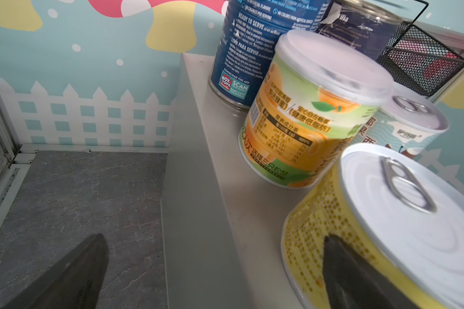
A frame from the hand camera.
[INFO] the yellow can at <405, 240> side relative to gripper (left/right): Right
